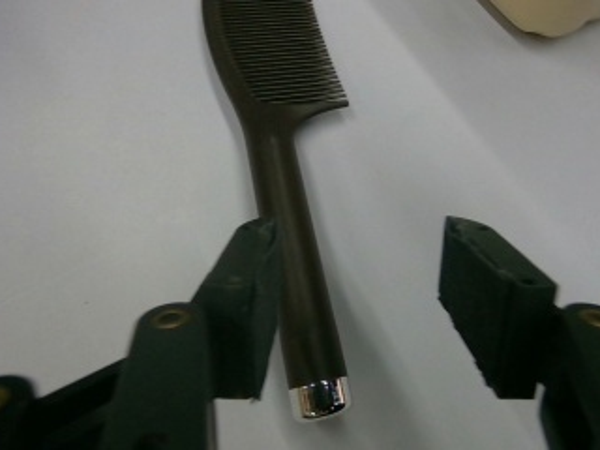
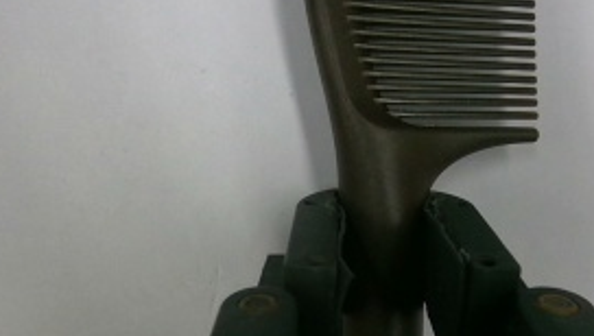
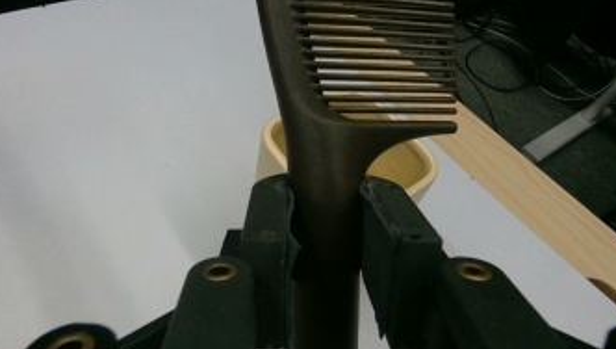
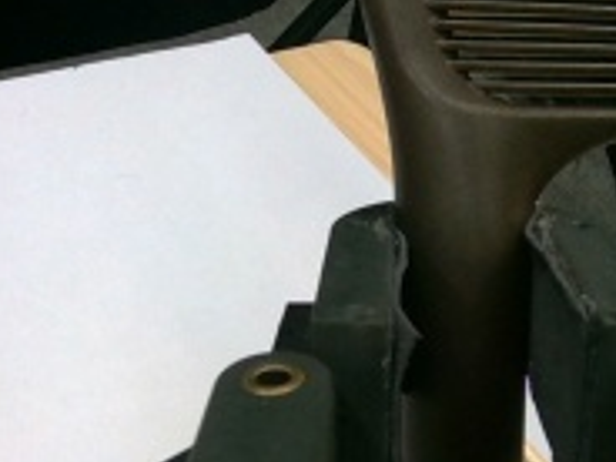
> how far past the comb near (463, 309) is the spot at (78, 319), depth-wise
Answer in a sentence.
Behind the comb near (463, 309), at a greater camera distance, sits the spot at (78, 319), by 9.5 inches.
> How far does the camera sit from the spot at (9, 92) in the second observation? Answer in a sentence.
From the lens, the spot at (9, 92) in the second observation is about 4.2 inches away.
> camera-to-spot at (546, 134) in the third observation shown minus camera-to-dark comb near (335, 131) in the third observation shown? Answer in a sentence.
Compared with the dark comb near (335, 131) in the third observation shown, the spot at (546, 134) in the third observation shown is farther from the lens by 53.1 inches.
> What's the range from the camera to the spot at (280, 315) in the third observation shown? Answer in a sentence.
The spot at (280, 315) in the third observation shown has a depth from the camera of 3.0 inches.
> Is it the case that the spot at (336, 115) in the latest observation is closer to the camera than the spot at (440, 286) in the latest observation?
No
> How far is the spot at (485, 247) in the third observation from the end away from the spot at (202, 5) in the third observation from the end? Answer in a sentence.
From the spot at (485, 247) in the third observation from the end to the spot at (202, 5) in the third observation from the end it is 3.0 inches.
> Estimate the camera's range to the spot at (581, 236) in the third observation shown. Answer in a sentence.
The picture puts the spot at (581, 236) in the third observation shown at a depth of 15.2 inches.
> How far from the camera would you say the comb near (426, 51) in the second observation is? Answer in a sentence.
The comb near (426, 51) in the second observation appears at a camera distance of 3.4 inches.
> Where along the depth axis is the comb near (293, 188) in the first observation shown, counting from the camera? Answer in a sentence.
The camera is separated from the comb near (293, 188) in the first observation shown by 5.9 inches.
